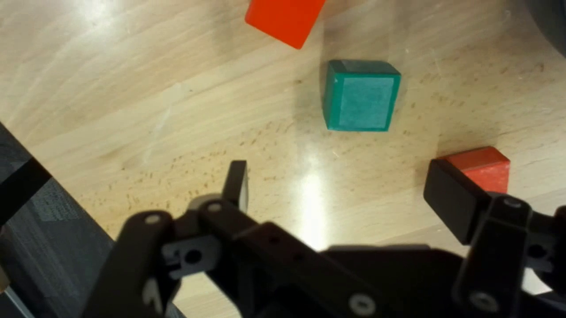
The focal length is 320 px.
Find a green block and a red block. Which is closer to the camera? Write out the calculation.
Green block: at (362, 81), depth ~ 16.0 cm
Red block: at (284, 18), depth ~ 13.4 cm
Comparison: 13.4 < 16.0
Closer: red block
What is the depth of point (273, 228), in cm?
9.4
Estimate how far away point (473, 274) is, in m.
0.073
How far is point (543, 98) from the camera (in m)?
0.195
